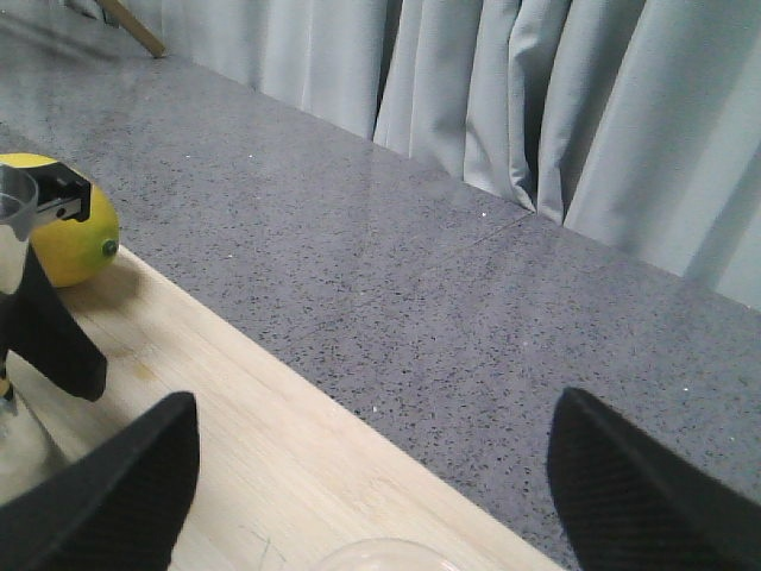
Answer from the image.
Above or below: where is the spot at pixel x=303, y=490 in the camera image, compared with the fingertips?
below
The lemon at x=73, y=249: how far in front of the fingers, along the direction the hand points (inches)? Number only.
6.4
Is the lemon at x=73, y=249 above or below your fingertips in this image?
above
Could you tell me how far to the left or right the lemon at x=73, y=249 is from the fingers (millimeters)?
left by 142
